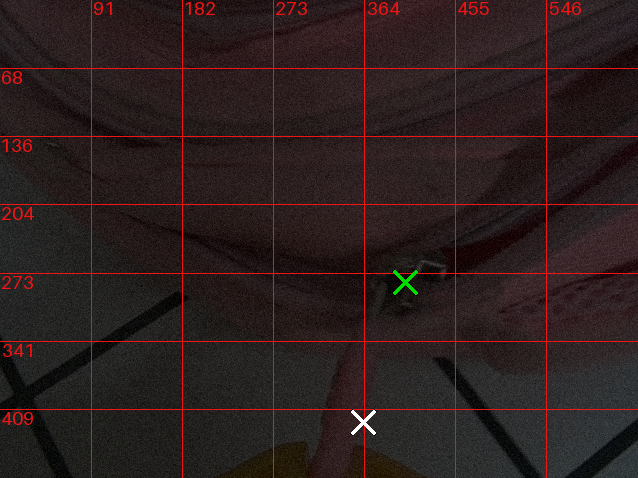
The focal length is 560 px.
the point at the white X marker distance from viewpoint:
14 centimeters
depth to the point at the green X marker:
11 centimeters
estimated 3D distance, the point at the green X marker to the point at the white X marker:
5 centimeters
